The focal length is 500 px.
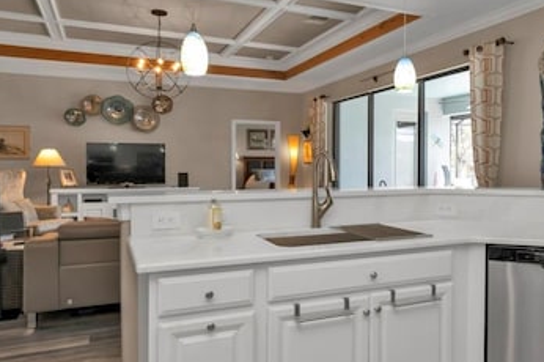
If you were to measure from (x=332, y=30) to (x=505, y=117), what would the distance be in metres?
2.75

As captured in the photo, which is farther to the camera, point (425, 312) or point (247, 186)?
point (247, 186)

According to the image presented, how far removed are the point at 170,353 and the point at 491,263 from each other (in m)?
1.41

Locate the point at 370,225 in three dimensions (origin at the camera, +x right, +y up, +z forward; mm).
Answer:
(538, -245, 2630)

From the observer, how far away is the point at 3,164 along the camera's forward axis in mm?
7917

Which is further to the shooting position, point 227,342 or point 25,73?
point 25,73

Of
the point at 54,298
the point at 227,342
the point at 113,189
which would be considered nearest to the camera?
the point at 227,342

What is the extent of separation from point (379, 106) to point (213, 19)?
254 centimetres

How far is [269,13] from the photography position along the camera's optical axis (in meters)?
5.68

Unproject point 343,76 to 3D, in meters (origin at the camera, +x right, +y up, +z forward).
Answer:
(1.13, 1.61, 7.67)

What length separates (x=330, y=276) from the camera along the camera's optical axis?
6.37 ft

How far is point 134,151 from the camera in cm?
840

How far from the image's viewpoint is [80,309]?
4322mm

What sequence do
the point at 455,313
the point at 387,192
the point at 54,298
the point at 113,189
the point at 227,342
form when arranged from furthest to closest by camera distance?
the point at 113,189 > the point at 54,298 > the point at 387,192 > the point at 455,313 > the point at 227,342

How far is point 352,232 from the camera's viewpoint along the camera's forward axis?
242 cm

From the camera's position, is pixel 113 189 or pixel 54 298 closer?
pixel 54 298

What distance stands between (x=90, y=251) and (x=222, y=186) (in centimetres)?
512

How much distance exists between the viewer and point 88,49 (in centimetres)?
790

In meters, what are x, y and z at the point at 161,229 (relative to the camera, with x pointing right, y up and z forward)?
(-0.49, -0.22, 2.33)

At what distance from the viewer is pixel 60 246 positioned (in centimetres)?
395

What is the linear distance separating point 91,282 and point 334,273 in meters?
2.64

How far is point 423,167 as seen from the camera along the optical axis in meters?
5.78

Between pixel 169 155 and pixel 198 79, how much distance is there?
1.37 meters
